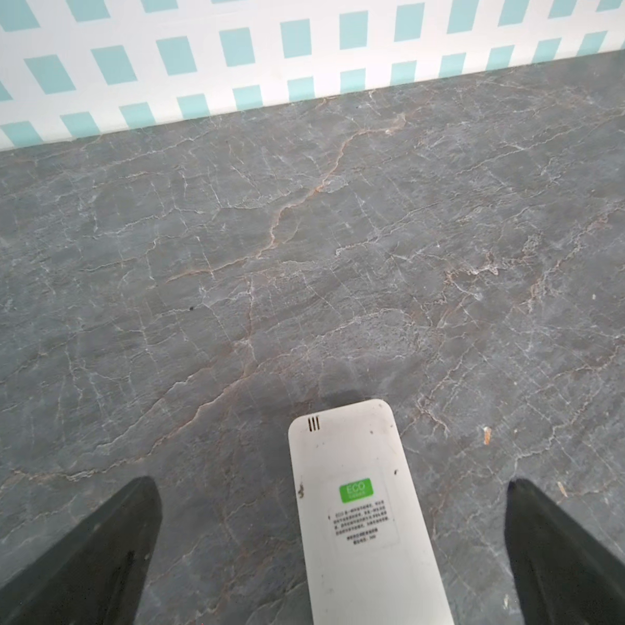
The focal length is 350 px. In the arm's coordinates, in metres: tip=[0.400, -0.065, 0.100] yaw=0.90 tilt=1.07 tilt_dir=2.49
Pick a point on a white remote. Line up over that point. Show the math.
White remote: at (360, 514)
Going straight down, the gripper lands at: (329, 527)
Offset right in the picture ≈ 0.014 m
Offset up in the picture ≈ 0.003 m
Picture right, in the arm's axes = (cos(yaw), sin(yaw)) = (cos(0.90), sin(0.90)) = (0.622, 0.783)
Picture up, in the arm's axes = (-sin(yaw), cos(yaw)) = (-0.783, 0.622)
Move = offset right * picture right + offset up * picture up = 0.014 * (0.622, 0.783) + 0.003 * (-0.783, 0.622) = (0.006, 0.013) m
New position = tip + move = (0.400, -0.065) + (0.006, 0.013) = (0.406, -0.052) m
Length of the move = sqrt(0.006^2 + 0.013^2) = 0.014 m
Lined up before the move (within 0.02 m)? 0.014 < 0.02, so yes
